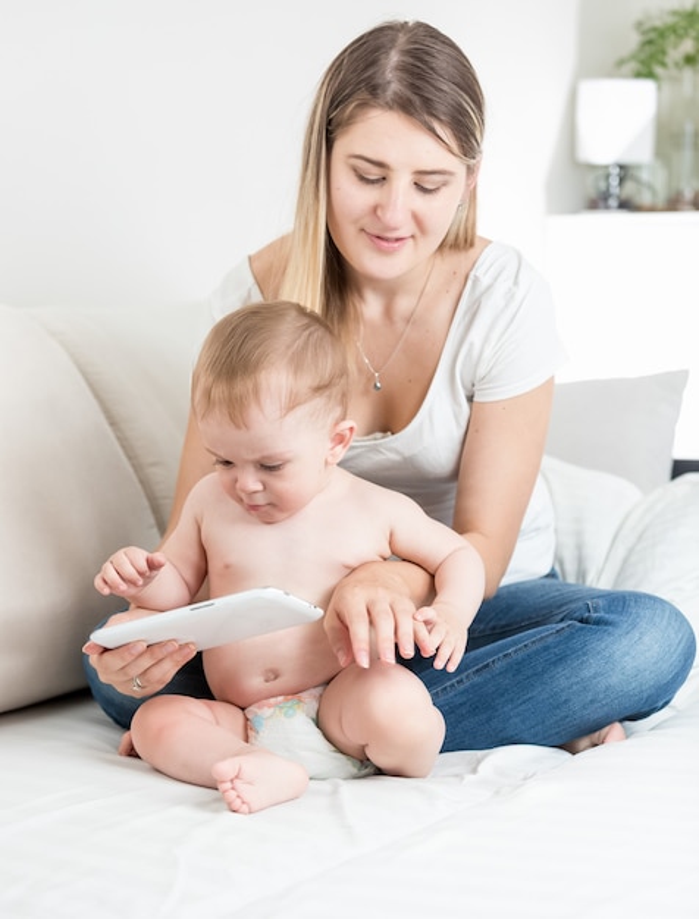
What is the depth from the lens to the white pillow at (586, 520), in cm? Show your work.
Edges: (590, 469), (590, 585)
Actual span parallel to the image plane ~ 18.9 cm
Apparent span = 585 - 469 = 116 px
Focal length ~ 1310 px
Distance = focal length * actual span / apparent span = 1310 * 18.9 / 116 = 213.4 cm
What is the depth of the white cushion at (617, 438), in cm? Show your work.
Edges: (548, 430), (676, 430)
Actual span parallel to the image plane ~ 24.4 cm
Apparent span = 676 - 548 = 128 px
Distance = focal length * actual span / apparent span = 1310 * 24.4 / 128 = 249.7 cm
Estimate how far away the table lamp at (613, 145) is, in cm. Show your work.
Edges: (615, 77), (615, 209)
Actual span parallel to the image plane ~ 39.6 cm
Apparent span = 209 - 77 = 132 px
Distance = focal length * actual span / apparent span = 1310 * 39.6 / 132 = 393.0 cm
